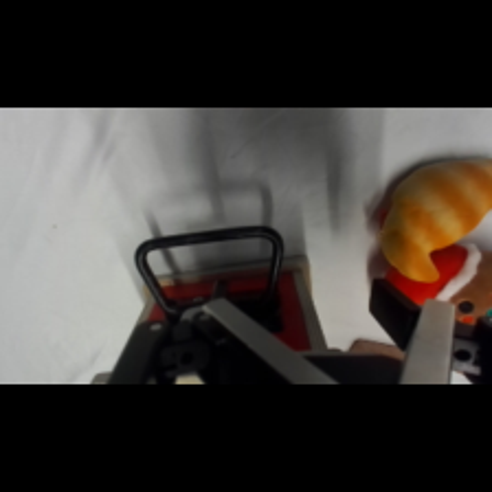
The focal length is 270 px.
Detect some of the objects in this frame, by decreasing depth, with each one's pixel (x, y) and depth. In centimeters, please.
1. red and brown plush toy: [464, 280], 19.5 cm
2. croissant plush toy: [435, 207], 18.2 cm

